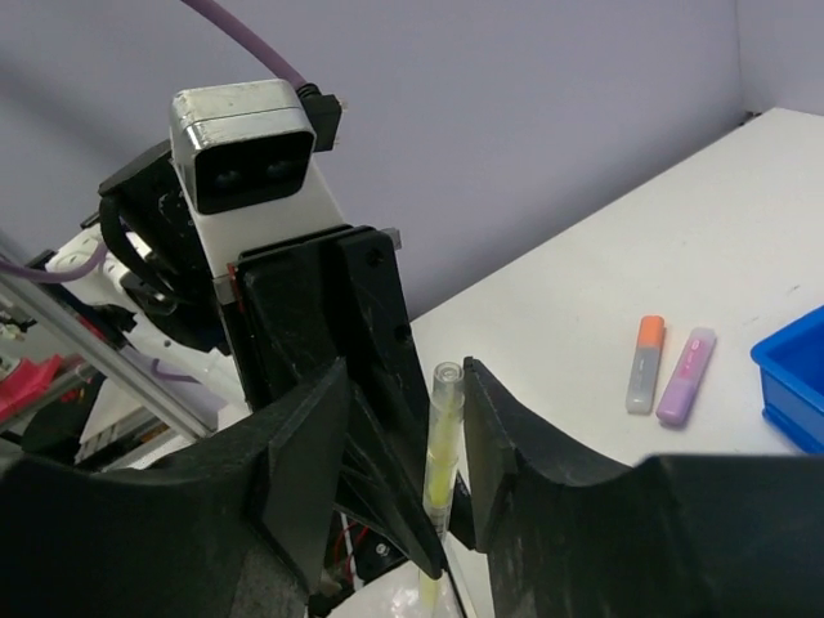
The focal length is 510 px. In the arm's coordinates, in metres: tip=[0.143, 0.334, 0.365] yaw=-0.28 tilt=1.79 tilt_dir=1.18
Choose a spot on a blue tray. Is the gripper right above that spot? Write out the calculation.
Blue tray: at (788, 357)
Spot straight below the gripper: (430, 408)
Error right in the picture ≈ 0.191 m
Error up in the picture ≈ 0.189 m
Picture right, in the arm's axes = (cos(yaw), sin(yaw)) = (cos(-0.28), sin(-0.28)) = (0.961, -0.276)
Picture up, in the arm's axes = (-sin(yaw), cos(yaw)) = (0.276, 0.961)
Move = error right × picture right + error up × picture up = 0.191 × (0.961, -0.276) + 0.189 × (0.276, 0.961) = (0.236, 0.129) m
Goal = tip + move = (0.143, 0.334) + (0.236, 0.129) = (0.379, 0.463) m
Length of the move = √(0.236² + 0.129²) = 0.269 m
Lined up (within 0.02 m)? 0.269 ≥ 0.02, so no
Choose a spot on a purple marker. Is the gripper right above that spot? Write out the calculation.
Purple marker: at (679, 393)
Spot straight below the gripper: (430, 408)
Error right in the picture ≈ 0.113 m
Error up in the picture ≈ 0.224 m
Picture right, in the arm's axes = (cos(yaw), sin(yaw)) = (cos(-0.28), sin(-0.28)) = (0.961, -0.276)
Picture up, in the arm's axes = (-sin(yaw), cos(yaw)) = (0.276, 0.961)
Move = error right × picture right + error up × picture up = 0.113 × (0.961, -0.276) + 0.224 × (0.276, 0.961) = (0.170, 0.184) m
Goal = tip + move = (0.143, 0.334) + (0.170, 0.184) = (0.313, 0.518) m
Length of the move = √(0.170² + 0.184²) = 0.251 m
Lined up (within 0.02 m)? 0.251 ≥ 0.02, so no
